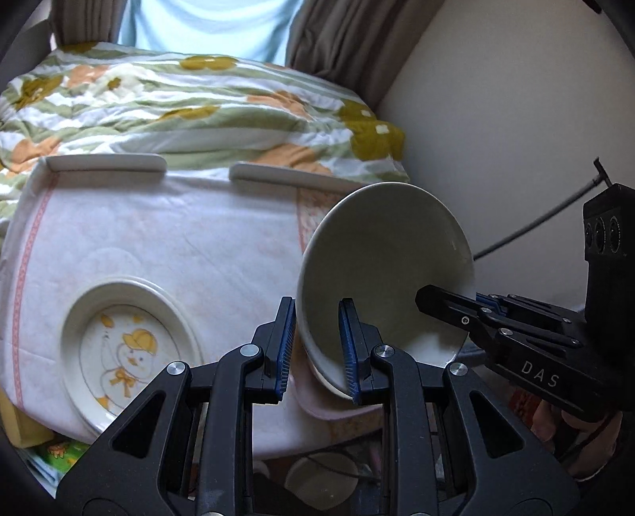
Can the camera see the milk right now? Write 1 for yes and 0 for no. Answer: 0
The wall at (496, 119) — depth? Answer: 24.6 inches
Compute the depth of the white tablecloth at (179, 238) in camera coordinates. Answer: 11.4 inches
